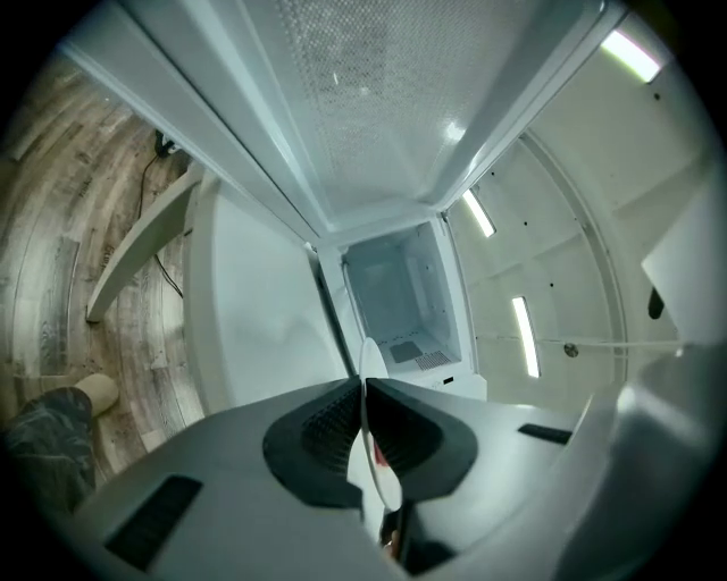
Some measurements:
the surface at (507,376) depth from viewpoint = 302 cm
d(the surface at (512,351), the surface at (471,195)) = 320 cm
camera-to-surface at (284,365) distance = 12 cm
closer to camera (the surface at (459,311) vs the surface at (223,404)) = the surface at (223,404)
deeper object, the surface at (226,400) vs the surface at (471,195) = the surface at (471,195)
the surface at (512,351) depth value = 283 cm
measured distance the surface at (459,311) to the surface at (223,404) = 34 cm
